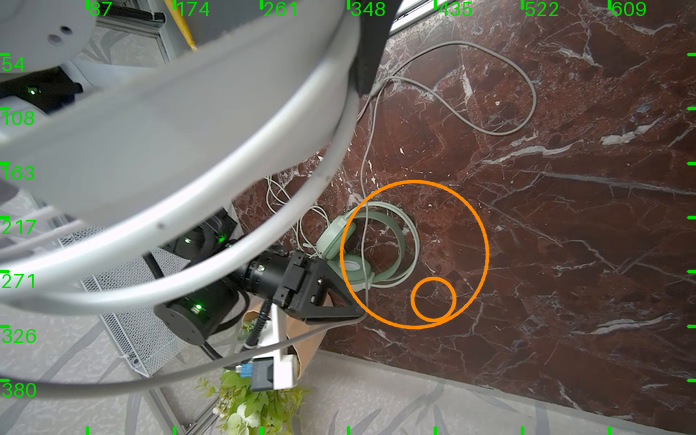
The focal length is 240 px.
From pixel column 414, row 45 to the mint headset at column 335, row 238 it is 35.6 centimeters.
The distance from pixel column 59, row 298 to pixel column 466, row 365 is 67.3 centimeters.
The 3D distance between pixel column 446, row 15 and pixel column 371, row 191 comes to 30.1 centimeters.
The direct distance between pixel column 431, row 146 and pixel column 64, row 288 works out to 46.9 centimeters.
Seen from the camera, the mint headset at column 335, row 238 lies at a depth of 51.3 centimeters.
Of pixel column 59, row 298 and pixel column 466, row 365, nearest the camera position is pixel column 59, row 298.
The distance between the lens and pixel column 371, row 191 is 53.5 centimeters.
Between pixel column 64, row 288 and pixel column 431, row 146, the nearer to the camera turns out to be pixel column 64, row 288.
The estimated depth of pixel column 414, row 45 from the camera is 40.9 centimeters.
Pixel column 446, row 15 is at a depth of 37.6 centimeters.
